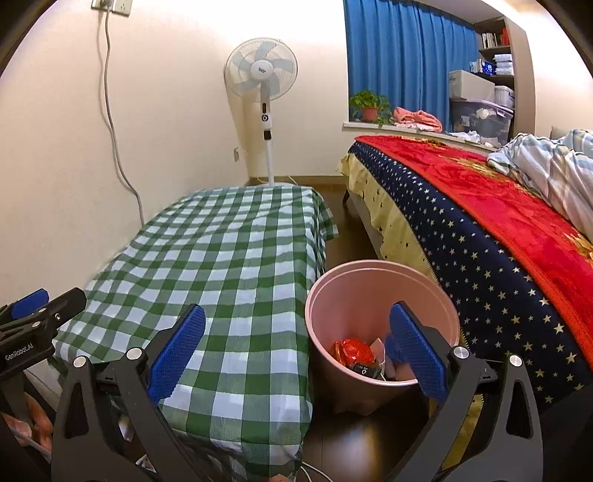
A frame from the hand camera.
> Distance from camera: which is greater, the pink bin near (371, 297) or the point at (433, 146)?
The point at (433, 146).
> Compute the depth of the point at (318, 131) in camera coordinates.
1.536m.
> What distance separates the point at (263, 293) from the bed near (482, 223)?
0.358m.
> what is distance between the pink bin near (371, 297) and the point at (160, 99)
0.840m.
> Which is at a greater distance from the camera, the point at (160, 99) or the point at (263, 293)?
The point at (160, 99).
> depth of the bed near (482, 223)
0.261m.
